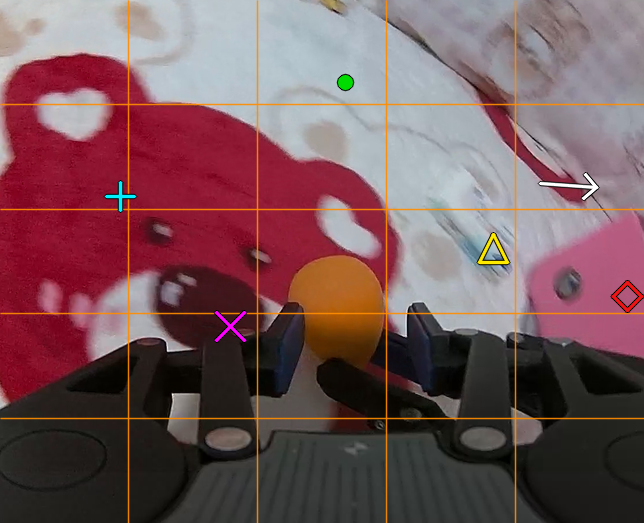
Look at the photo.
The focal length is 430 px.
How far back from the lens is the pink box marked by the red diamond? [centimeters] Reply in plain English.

Estimated at 25.1 centimetres.

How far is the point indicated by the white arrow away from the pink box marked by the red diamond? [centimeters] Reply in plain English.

Best guess: 28.2 centimetres.

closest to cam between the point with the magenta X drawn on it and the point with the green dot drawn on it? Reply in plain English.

The point with the magenta X drawn on it is in front.

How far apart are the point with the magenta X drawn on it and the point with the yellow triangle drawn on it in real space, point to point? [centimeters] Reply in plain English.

Roughly 19.8 centimetres in a straight line.

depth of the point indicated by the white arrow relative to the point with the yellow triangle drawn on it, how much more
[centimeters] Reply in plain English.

17.3 centimetres behind.

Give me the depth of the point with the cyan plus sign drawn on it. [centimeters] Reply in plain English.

Maybe 17.9 centimetres.

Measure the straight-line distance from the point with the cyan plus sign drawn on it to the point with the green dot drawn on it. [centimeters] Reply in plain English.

Around 18.3 centimetres.

